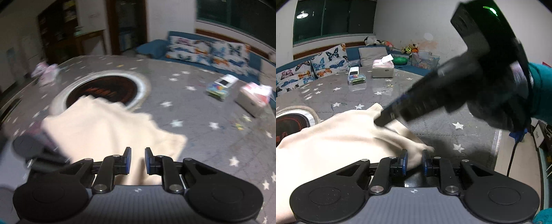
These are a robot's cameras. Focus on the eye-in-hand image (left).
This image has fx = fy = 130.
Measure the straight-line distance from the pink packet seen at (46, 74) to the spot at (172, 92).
21.7 in
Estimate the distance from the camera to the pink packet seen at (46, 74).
18.2 in
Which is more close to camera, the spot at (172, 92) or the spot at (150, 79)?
the spot at (172, 92)
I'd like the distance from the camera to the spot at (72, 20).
86.4 in
